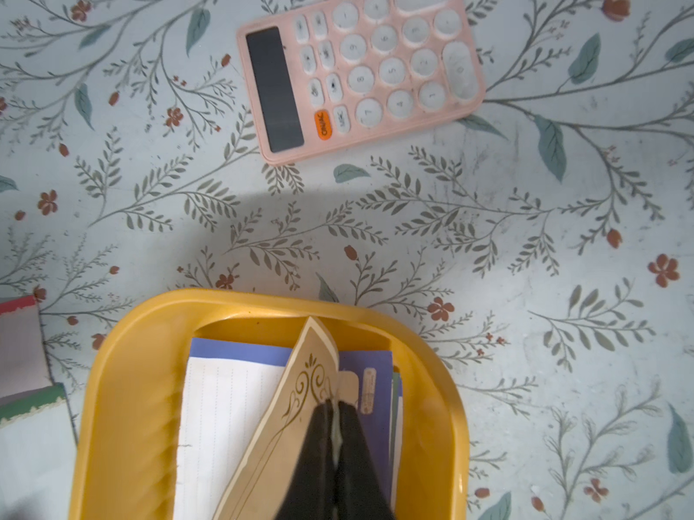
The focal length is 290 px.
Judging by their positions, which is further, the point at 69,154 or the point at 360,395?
the point at 69,154

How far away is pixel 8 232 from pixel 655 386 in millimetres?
435

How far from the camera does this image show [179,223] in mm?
196

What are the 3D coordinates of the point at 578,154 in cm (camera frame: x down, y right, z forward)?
(-6.0, 14.2, 18.3)

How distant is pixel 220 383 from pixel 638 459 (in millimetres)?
245

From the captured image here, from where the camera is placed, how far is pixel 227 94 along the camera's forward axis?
0.644ft

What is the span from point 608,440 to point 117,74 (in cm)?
38.8

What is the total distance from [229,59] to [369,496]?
23.7 centimetres

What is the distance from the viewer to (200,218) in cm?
19.6

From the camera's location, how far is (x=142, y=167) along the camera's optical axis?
199 mm

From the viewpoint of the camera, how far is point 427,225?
0.613 ft

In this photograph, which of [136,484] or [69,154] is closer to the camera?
[136,484]

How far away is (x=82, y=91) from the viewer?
203 millimetres

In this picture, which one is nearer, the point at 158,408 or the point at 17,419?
the point at 158,408

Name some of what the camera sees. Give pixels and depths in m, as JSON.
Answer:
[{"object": "pink calculator", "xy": [358, 80], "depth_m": 0.177}, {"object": "blue-bordered white sheet", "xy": [227, 405], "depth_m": 0.161}]

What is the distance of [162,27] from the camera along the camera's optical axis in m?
0.200

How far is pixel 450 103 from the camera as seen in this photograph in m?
0.177

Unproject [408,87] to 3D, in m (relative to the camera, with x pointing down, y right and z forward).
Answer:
(-0.098, 0.037, 0.177)
